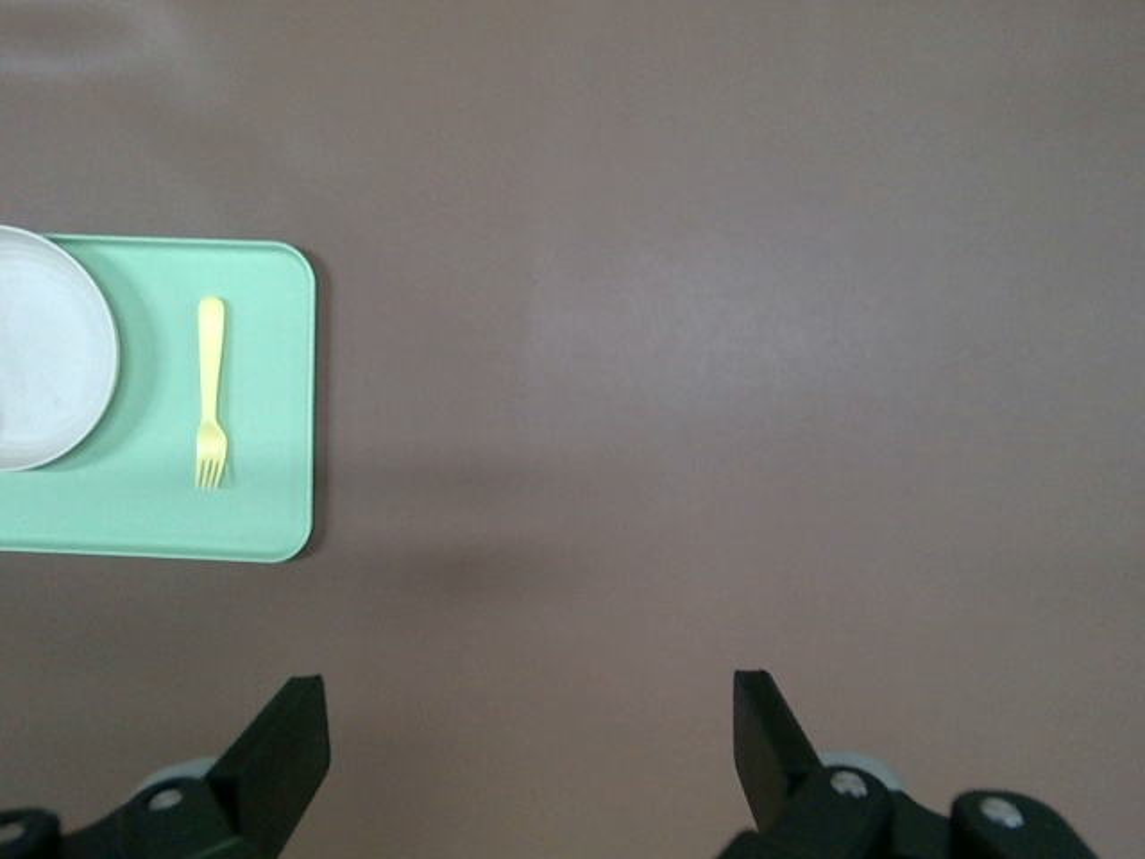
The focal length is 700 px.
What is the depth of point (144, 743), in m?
0.601
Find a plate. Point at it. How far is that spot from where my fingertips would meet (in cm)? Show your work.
Where the fingertips would meet: pixel (531, 684), depth ≈ 16.4 cm
Plate: pixel (45, 349), depth ≈ 57.3 cm
Forward = object depth - fingertip depth = 57.3 - 16.4 = 40.9 cm
Right of the fingertips ≈ -43.4 cm
Down from the fingertips ≈ -12.9 cm
Total distance = √(forward² + right² + down²) = √(40.9² + (-43.4)² + (-12.9)²) = 61.0 cm
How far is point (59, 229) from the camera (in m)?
0.574
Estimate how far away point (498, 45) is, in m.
0.557
